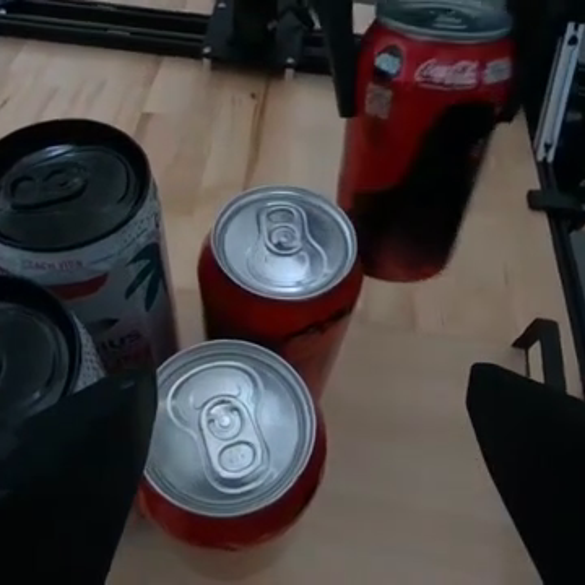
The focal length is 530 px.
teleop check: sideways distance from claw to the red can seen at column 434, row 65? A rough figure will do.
50 mm right
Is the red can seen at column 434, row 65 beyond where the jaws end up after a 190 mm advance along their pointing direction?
no
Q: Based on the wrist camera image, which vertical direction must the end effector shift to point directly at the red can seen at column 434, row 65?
up
